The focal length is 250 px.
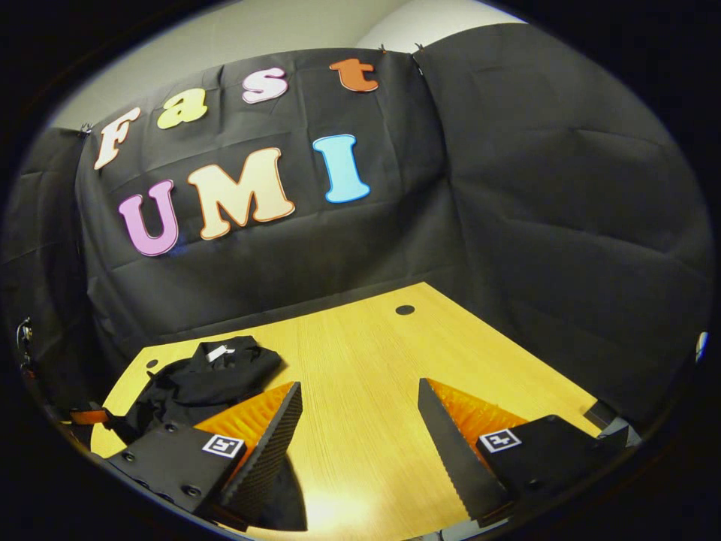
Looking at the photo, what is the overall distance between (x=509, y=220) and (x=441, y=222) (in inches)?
11.25

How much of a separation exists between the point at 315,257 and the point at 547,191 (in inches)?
32.30

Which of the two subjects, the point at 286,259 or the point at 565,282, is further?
the point at 286,259

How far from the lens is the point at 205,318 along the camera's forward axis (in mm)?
798

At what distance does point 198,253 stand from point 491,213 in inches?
42.12

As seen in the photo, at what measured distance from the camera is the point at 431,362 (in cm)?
42.3

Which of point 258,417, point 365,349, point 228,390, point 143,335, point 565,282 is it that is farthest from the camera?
point 143,335

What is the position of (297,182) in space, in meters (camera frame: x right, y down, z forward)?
(-0.212, -0.354, 0.797)

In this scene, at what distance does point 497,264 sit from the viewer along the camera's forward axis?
85.1cm

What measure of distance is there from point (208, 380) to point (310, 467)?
0.330 m

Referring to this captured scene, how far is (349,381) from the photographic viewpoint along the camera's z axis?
41.2 cm

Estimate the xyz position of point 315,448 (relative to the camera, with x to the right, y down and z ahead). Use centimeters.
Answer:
(-6.3, 28.9, 26.6)

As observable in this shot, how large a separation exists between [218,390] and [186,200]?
29.04 inches

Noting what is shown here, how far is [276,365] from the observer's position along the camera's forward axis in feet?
1.562

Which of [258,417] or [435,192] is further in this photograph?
[435,192]

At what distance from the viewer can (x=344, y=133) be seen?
0.795 meters

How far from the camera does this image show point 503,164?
0.671 meters

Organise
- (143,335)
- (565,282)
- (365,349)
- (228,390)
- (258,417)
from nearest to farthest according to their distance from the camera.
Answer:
(258,417)
(228,390)
(365,349)
(565,282)
(143,335)

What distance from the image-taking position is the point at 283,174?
78.1cm

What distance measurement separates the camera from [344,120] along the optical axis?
0.784 meters

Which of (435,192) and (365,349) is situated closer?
(365,349)

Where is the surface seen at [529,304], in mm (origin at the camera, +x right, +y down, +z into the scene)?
(615, 122, 744)

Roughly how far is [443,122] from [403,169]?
0.329 m
